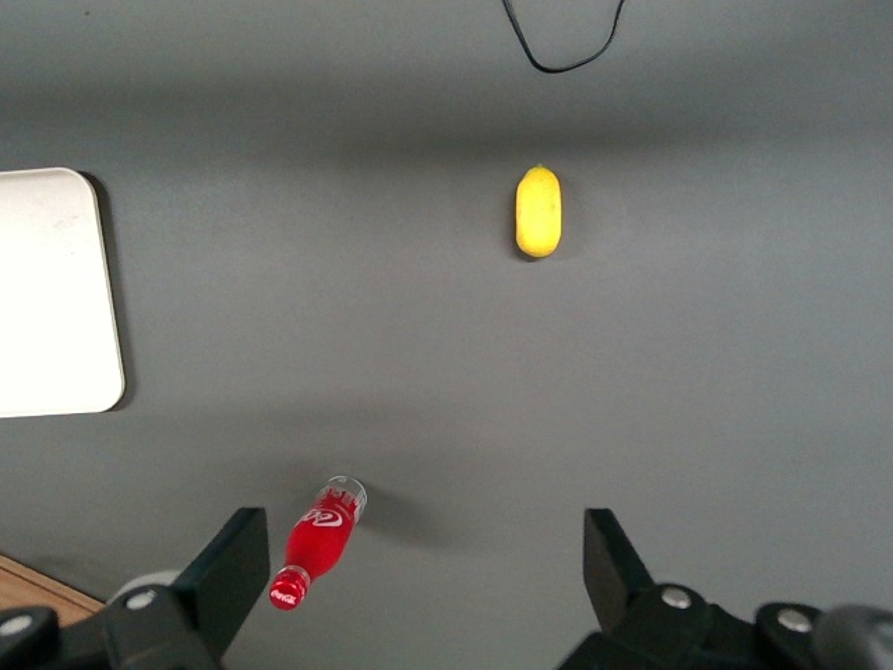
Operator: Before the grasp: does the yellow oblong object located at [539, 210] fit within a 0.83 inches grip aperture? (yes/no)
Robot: no
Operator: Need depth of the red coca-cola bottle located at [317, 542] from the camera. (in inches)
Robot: 19.1 inches
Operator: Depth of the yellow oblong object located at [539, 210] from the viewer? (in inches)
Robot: 19.9 inches
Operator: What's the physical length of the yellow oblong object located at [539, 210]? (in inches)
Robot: 3.4 inches
